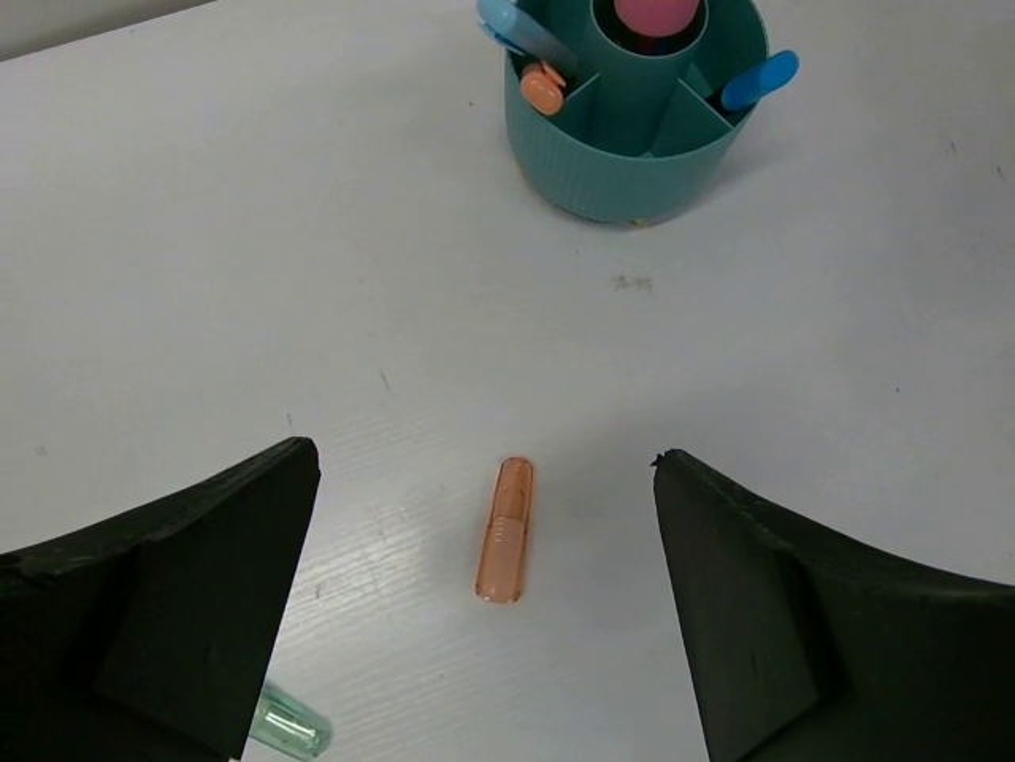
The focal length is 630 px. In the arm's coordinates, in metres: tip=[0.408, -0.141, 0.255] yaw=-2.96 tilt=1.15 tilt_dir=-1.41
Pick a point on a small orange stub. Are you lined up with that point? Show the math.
Small orange stub: pixel (501, 562)
Where the gripper would land if it went straight down: (483, 516)
Offset right in the image ≈ 0.011 m
Offset up in the image ≈ -0.027 m
Image right, in the arm's axes = (cos(yaw), sin(yaw)) = (cos(-2.96), sin(-2.96)) = (-0.984, -0.181)
Image up, in the arm's axes = (-sin(yaw), cos(yaw)) = (0.181, -0.984)
Move = offset right * image right + offset up * image up = 0.011 * (-0.984, -0.181) + (-0.027) * (0.181, -0.984) = (-0.016, 0.025) m
Goal = tip + move = (0.408, -0.141) + (-0.016, 0.025) = (0.392, -0.116) m
Length of the move = sqrt((-0.016)^2 + 0.025^2) = 0.030 m
Lined up (within 0.02 m)? 0.030 >= 0.02, so no
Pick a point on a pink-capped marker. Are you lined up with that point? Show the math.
Pink-capped marker: pixel (668, 23)
Where the gripper would land if it went straight down: (483, 516)
Offset right in the image ≈ 0.087 m
Offset up in the image ≈ 0.231 m
Image right, in the arm's axes = (cos(yaw), sin(yaw)) = (cos(-2.96), sin(-2.96)) = (-0.984, -0.181)
Image up, in the arm's axes = (-sin(yaw), cos(yaw)) = (0.181, -0.984)
Move = offset right * image right + offset up * image up = 0.087 * (-0.984, -0.181) + 0.231 * (0.181, -0.984) = (-0.044, -0.243) m
Goal = tip + move = (0.408, -0.141) + (-0.044, -0.243) = (0.364, -0.384) m
Length of the move = sqrt((-0.044)^2 + (-0.243)^2) = 0.247 m
Lined up (within 0.02 m)? 0.247 >= 0.02, so no
